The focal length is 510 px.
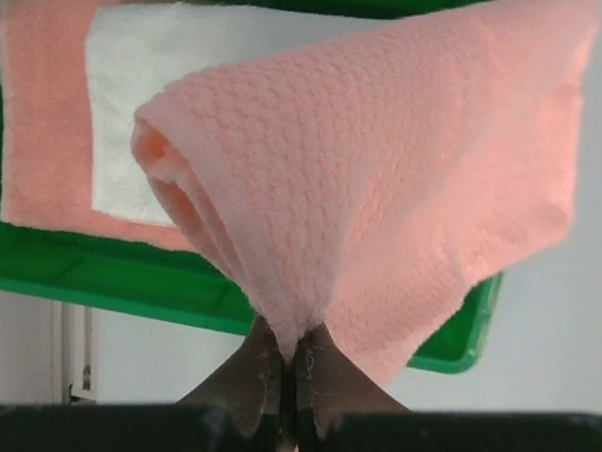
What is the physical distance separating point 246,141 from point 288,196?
1.5 cm

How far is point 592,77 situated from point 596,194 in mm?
79

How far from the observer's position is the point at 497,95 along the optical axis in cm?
19.5

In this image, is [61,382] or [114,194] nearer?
[114,194]

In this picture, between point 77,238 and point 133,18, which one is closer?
point 133,18

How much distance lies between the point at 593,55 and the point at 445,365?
0.730 feet

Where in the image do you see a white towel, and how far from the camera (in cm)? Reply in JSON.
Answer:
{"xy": [139, 83], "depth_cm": 29.1}

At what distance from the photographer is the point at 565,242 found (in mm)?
362

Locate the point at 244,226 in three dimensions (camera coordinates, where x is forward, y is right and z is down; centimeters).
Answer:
(11.1, -1.2, 0.0)

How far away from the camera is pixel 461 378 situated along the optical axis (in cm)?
39.7

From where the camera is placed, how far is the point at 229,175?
11.1 centimetres

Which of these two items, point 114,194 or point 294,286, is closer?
point 294,286

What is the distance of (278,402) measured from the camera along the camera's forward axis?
7.6 cm

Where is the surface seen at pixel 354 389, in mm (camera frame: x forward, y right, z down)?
(83, 9, 27)

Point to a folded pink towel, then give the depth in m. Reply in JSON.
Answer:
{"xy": [40, 109], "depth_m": 0.364}

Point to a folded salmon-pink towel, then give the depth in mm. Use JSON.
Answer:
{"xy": [396, 159], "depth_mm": 152}

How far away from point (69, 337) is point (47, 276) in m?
0.098

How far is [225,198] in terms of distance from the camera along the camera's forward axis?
0.363 ft

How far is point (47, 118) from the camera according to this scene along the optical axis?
1.204 feet

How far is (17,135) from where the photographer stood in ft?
1.203

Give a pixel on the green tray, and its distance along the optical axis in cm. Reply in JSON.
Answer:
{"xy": [203, 290], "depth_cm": 37.7}
